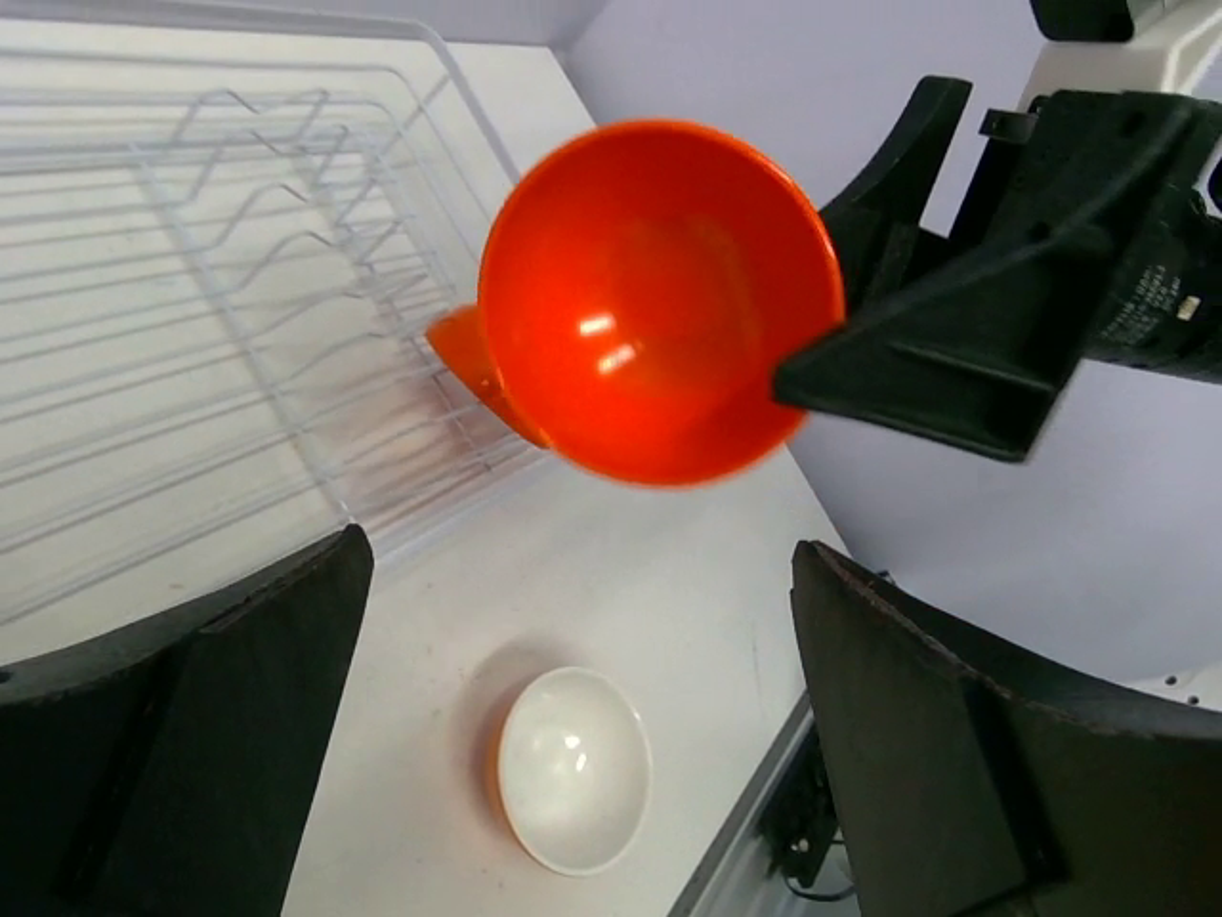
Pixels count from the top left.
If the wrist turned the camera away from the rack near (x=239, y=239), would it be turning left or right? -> Right
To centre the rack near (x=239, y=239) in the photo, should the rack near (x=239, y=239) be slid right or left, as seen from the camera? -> Right
